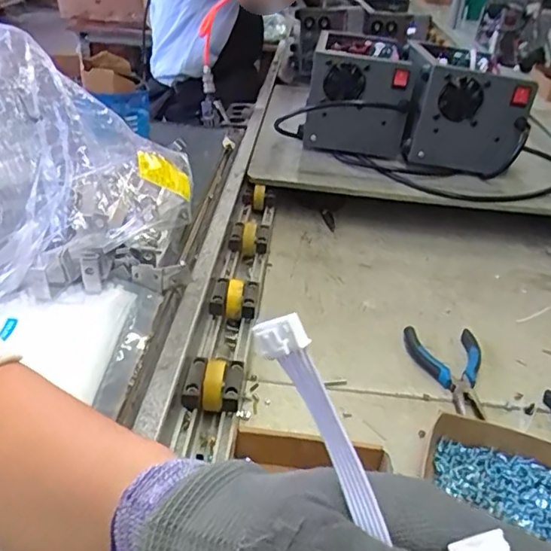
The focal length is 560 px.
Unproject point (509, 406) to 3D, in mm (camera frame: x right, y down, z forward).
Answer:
(252, 141, 604)

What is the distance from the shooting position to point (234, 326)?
2.124ft

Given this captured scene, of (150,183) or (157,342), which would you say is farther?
(150,183)

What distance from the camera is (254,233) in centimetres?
75.8

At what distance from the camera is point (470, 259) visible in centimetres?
87.9

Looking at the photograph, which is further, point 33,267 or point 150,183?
point 150,183

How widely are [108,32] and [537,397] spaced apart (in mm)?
1621

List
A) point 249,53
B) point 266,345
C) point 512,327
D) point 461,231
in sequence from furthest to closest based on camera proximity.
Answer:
point 249,53, point 461,231, point 512,327, point 266,345

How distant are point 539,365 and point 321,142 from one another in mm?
512

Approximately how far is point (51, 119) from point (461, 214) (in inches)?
24.19

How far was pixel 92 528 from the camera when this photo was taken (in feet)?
0.697

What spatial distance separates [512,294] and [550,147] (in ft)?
1.530

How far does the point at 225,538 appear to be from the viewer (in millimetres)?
157

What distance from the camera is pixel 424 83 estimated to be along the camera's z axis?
86.1 cm

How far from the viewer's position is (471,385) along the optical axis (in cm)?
60.8

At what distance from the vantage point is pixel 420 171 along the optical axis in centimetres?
92.2

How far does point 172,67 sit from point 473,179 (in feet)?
2.525

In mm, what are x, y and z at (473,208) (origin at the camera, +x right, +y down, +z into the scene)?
(312, -105, 889)

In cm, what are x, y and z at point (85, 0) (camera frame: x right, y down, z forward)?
(-58.5, -84.7, 173.3)

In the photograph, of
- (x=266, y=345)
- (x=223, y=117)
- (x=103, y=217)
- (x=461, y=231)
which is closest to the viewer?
(x=266, y=345)

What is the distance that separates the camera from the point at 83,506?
0.710 feet

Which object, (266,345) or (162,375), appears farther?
(162,375)

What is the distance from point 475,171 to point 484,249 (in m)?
0.132
